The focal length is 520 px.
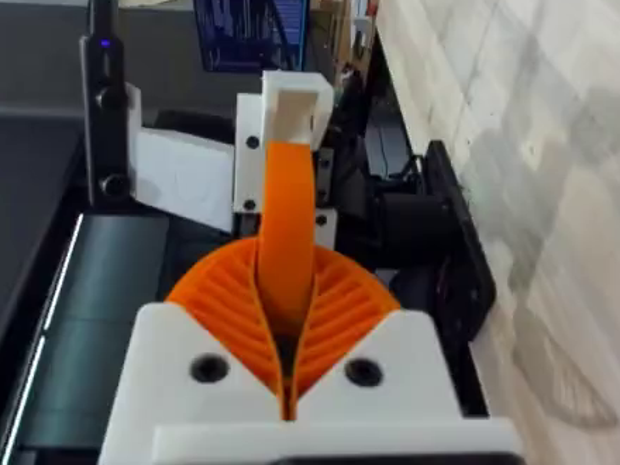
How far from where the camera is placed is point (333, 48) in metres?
2.16

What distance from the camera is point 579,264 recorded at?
11.78 inches

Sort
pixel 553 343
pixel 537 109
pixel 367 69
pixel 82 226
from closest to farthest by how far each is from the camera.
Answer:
1. pixel 553 343
2. pixel 537 109
3. pixel 367 69
4. pixel 82 226

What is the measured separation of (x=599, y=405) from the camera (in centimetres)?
27.9

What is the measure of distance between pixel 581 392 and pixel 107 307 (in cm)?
336.2

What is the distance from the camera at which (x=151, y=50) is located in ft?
11.57

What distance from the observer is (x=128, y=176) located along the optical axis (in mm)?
374

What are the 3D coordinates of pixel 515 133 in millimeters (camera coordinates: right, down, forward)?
(146, -71, 380)

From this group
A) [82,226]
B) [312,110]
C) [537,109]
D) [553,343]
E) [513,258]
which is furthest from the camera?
[82,226]

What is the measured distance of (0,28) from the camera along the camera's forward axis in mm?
3498

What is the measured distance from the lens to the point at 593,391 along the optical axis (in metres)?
0.28

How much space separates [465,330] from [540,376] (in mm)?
108

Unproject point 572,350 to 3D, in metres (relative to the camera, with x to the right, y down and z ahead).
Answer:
(0.147, 0.066, 0.303)

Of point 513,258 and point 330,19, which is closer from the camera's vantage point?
point 513,258

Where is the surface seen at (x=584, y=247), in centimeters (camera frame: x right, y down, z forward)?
(15.0, 0.8, 29.5)

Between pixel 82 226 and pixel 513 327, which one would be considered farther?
pixel 82 226

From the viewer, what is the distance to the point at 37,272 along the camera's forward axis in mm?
2925

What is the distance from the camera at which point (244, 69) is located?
1.85m

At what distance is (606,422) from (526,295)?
0.10 m

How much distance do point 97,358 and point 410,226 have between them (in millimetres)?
3064

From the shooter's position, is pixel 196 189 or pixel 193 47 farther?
pixel 193 47

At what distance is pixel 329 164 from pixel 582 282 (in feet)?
0.52

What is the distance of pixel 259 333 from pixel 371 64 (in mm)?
1489
